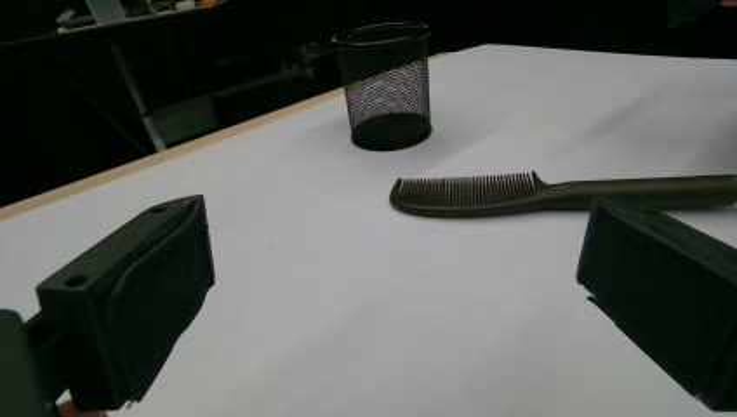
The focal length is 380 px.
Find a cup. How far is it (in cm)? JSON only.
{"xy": [383, 49], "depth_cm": 32.2}
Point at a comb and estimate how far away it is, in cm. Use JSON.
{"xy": [510, 193], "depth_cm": 27.1}
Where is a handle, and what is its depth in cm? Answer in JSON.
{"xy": [708, 190], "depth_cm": 22.7}
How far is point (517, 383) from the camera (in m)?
0.16
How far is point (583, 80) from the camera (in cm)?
47.8
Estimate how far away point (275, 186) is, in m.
0.34
